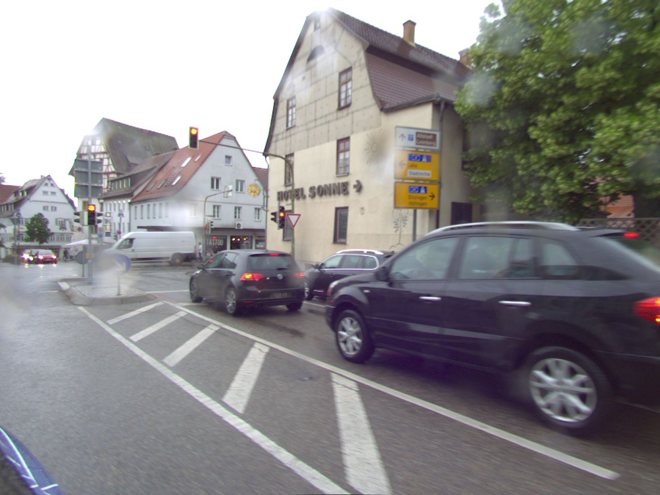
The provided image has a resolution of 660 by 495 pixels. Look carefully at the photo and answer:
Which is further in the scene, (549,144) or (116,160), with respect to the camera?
(116,160)

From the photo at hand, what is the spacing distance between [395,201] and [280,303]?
8132 millimetres

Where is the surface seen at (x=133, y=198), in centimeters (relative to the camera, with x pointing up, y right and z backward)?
(536, -2215, -4700)

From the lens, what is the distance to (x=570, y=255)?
3.54 meters

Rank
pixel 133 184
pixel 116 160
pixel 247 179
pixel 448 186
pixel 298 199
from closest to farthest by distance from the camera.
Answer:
pixel 448 186, pixel 298 199, pixel 247 179, pixel 133 184, pixel 116 160

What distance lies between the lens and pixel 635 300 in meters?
2.83

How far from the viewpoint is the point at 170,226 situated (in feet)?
123

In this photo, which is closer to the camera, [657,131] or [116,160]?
[657,131]

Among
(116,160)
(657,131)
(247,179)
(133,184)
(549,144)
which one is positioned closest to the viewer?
(657,131)

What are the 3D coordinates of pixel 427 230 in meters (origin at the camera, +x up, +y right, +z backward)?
(0.18, 1.10, -4.58)

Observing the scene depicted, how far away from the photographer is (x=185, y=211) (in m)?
37.9

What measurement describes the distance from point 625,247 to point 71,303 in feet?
39.0

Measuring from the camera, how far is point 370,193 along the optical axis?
669 inches

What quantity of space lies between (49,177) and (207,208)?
58.1 metres

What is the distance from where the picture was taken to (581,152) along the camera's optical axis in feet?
33.6

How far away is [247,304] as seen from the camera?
28.8 ft

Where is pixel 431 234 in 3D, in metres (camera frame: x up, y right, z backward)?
(0.13, 1.10, -4.43)

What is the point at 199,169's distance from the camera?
38.5 metres

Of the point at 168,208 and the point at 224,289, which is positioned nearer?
the point at 224,289

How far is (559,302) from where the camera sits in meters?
3.17

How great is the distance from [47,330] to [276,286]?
419 centimetres

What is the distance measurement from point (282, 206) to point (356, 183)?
15.2 ft

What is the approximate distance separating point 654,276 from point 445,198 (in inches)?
536
